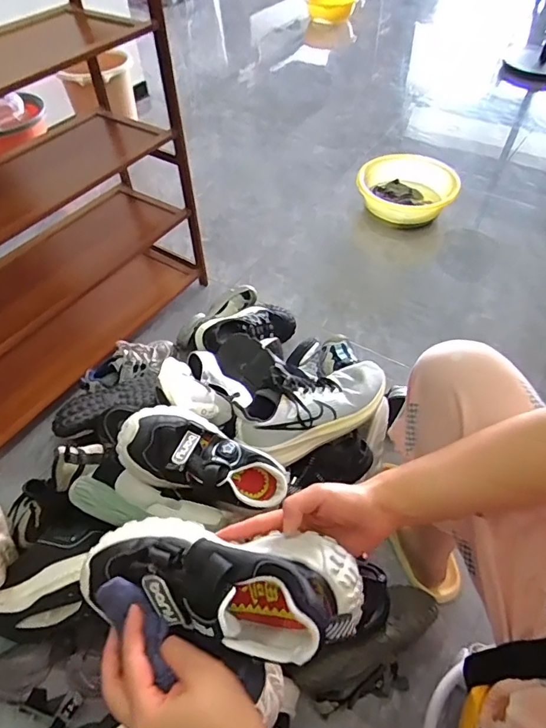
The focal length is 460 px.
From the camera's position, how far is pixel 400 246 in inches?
51.75

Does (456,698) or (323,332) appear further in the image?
(323,332)

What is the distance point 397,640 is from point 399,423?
11.86 inches

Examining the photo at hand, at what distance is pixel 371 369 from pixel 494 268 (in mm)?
726

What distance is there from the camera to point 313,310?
1.175 metres

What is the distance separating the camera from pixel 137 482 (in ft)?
1.960

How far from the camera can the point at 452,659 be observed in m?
0.699

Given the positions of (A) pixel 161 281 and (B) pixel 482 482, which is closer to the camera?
(B) pixel 482 482

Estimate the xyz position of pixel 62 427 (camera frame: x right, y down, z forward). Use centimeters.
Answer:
(-38.6, 11.6, 84.9)

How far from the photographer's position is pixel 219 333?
0.963 meters

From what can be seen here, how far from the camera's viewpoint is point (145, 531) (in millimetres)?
421

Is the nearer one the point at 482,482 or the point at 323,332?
the point at 482,482

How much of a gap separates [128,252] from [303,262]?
0.470 meters

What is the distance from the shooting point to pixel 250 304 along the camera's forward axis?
3.590 ft

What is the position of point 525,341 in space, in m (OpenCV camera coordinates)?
(0.591, -0.052, 1.086)

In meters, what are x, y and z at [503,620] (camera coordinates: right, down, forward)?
(0.234, 0.261, 0.473)

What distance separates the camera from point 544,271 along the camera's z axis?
130.5 centimetres

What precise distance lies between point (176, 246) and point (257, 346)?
56.0 cm

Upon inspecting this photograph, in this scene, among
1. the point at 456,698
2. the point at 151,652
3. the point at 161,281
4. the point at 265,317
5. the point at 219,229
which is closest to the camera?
the point at 151,652

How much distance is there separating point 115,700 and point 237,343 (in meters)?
0.631

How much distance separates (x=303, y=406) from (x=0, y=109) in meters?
1.187

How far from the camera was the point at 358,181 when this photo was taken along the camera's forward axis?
136.8 centimetres

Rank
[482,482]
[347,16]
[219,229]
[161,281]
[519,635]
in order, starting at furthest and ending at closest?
[347,16]
[219,229]
[161,281]
[519,635]
[482,482]
